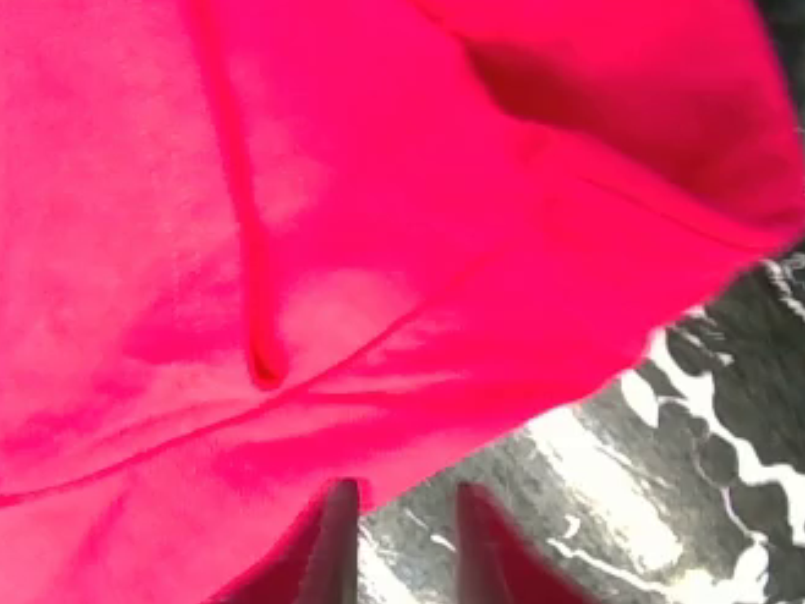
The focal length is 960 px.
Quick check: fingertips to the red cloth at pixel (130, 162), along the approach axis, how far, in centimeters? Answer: approximately 11.1 cm
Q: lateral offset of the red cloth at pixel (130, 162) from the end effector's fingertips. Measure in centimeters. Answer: left: 6.8 cm
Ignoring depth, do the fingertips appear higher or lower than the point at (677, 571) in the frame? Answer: higher
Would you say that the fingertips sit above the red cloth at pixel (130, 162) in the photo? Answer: no
